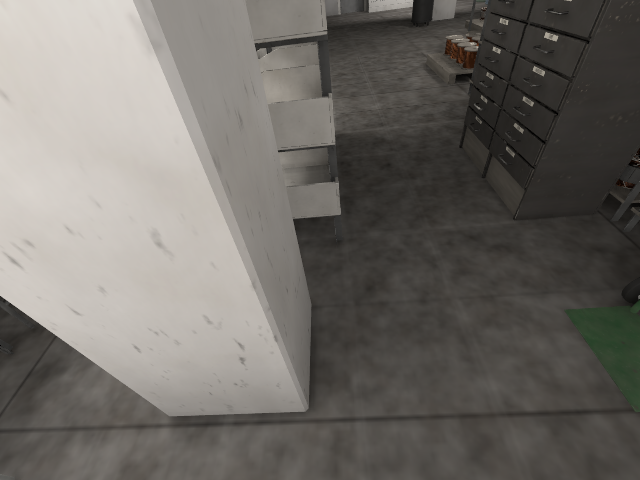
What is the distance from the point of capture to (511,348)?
122.0 cm

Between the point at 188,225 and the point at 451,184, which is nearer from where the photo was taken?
the point at 188,225

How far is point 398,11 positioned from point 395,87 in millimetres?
6579

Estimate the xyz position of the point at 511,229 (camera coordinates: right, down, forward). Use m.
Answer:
(1.106, -0.061, 1.712)

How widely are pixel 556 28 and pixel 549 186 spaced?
733 millimetres

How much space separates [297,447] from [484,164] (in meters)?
2.064

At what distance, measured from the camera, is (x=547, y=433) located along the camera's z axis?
3.286 ft

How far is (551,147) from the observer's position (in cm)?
144.6

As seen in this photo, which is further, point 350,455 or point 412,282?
point 412,282

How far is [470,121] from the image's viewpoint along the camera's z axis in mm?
2190

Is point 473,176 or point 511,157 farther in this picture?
point 473,176

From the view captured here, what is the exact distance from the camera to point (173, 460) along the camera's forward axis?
3.478 ft

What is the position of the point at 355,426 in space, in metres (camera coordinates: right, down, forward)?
(0.129, 0.677, 1.077)

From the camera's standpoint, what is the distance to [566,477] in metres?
0.917

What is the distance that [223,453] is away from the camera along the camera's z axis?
3.476 feet

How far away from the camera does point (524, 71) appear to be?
5.060 feet

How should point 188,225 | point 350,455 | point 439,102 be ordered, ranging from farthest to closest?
point 439,102
point 350,455
point 188,225

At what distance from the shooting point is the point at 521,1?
4.998 feet

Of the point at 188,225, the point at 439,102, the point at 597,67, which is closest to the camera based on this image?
the point at 188,225

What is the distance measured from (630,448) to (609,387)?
0.637ft

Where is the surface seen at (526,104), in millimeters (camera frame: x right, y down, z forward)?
(1077, -707, 1547)

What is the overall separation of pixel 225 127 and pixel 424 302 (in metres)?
1.242

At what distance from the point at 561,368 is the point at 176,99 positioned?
1511mm
